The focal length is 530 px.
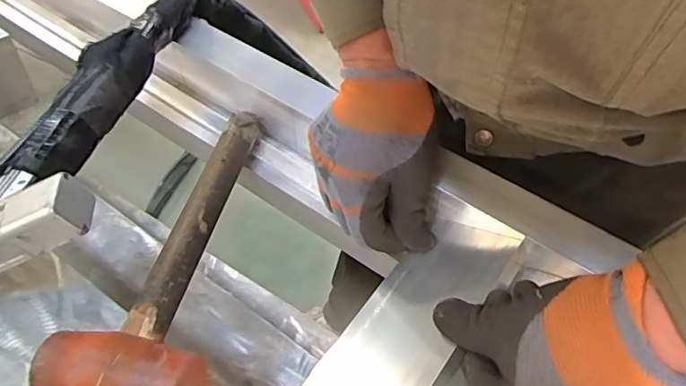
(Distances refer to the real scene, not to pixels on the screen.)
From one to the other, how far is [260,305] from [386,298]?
14.87 inches

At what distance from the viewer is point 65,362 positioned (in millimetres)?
337

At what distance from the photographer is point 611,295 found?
0.804 ft

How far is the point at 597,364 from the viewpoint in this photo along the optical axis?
24.8cm

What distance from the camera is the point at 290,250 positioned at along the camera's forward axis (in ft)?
4.354

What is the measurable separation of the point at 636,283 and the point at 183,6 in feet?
1.512

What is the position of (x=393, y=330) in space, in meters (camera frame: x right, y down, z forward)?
(0.036, 0.096, 0.364)

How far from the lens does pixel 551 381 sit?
0.848ft

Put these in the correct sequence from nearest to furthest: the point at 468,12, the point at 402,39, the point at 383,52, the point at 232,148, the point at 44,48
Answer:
the point at 468,12
the point at 402,39
the point at 383,52
the point at 232,148
the point at 44,48

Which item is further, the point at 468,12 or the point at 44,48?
the point at 44,48

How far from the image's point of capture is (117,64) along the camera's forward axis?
1.496 ft

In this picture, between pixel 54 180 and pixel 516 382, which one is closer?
pixel 516 382

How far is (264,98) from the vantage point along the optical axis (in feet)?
1.691

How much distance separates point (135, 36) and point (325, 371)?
0.334 metres

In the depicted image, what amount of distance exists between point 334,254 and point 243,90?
0.858 m

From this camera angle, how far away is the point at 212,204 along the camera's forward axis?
1.433ft

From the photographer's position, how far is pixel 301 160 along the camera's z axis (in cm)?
49.9

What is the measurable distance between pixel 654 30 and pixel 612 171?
0.973 ft

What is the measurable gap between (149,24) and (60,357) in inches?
11.71

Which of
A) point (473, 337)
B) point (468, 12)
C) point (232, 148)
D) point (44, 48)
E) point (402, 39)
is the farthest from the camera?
point (44, 48)

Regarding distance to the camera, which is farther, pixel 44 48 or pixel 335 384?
pixel 44 48

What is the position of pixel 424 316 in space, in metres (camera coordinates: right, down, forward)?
(0.057, 0.086, 0.362)

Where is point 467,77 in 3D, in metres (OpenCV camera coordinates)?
(0.062, -0.057, 0.256)
